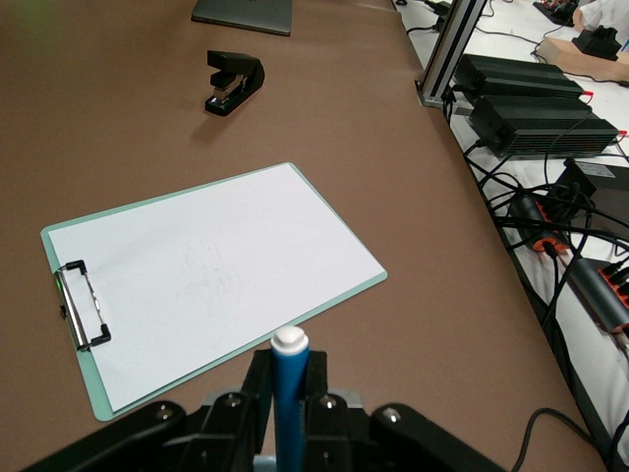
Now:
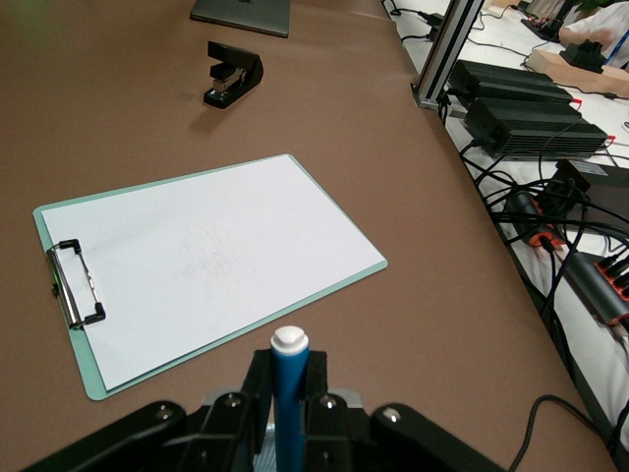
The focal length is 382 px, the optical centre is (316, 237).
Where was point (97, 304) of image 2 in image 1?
[103, 325]
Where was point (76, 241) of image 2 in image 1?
[81, 262]
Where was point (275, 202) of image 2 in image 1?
[276, 213]
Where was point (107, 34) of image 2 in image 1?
[109, 42]
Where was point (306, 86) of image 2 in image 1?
[308, 88]
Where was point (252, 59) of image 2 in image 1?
[252, 64]
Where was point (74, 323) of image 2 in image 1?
[81, 345]
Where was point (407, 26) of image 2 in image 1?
[413, 16]
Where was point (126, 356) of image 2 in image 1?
[131, 377]
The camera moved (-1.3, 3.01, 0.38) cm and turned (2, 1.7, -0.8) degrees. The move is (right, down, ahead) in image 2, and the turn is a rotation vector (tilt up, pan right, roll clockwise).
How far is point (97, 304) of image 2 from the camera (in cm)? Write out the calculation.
In image 1: (103, 325)
Lens distortion: small
Without the rotation = (103, 325) rotated by (-2, -1.7, 0.8) degrees = (85, 338)
Shift in y = 338 - 304 = 34 px
Pixels from centre = 338 - 237 = 101 px
Depth = (focal length × move down - pixels from centre × move ahead) / shift = (382 × 3.01 - 101 × 0.38) / 34 = (1149.82 - 38.38) / 34 = 1111.44 / 34 = 32.7 cm
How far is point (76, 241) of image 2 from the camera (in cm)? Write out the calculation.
In image 1: (81, 262)
Lens distortion: small
Without the rotation = (81, 262) rotated by (-2, -1.7, 0.8) degrees = (64, 273)
Shift in y = 273 - 241 = 32 px
Pixels from centre = 273 - 237 = 36 px
Depth = (focal length × move down - pixels from centre × move ahead) / shift = (382 × 3.01 - 36 × 0.38) / 32 = (1149.82 - 13.68) / 32 = 1136.14 / 32 = 35.5 cm
